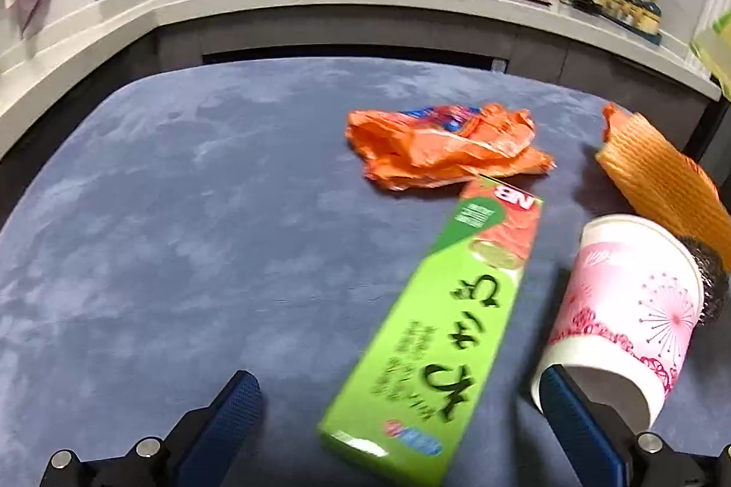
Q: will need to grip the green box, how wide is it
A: 1.5 inches
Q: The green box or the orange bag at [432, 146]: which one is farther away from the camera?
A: the orange bag
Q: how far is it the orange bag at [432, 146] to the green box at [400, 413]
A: 5.6 inches
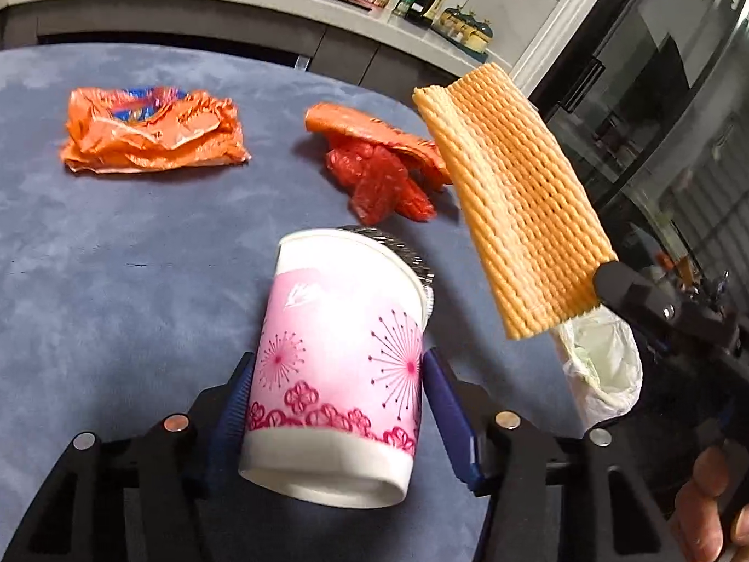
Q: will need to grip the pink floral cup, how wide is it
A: 2.1 inches
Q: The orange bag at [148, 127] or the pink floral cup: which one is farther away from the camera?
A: the orange bag
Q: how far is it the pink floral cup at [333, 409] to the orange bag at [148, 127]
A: 7.3 inches
